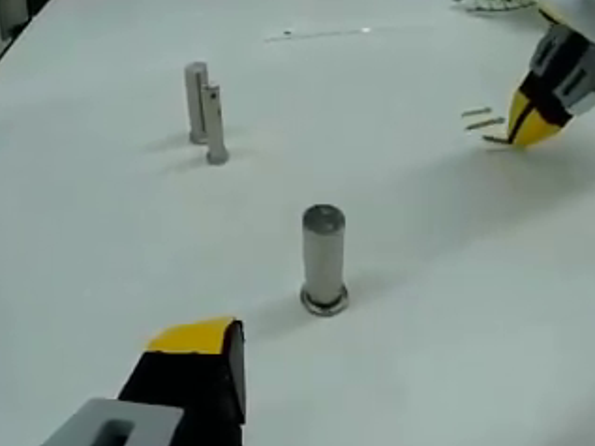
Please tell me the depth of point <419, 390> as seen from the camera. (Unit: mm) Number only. 182
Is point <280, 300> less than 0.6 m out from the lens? Yes
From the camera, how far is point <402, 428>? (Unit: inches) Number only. 6.7
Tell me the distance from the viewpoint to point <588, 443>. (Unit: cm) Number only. 14.3
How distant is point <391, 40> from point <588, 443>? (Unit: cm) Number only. 53.2
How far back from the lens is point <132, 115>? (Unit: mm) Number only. 363
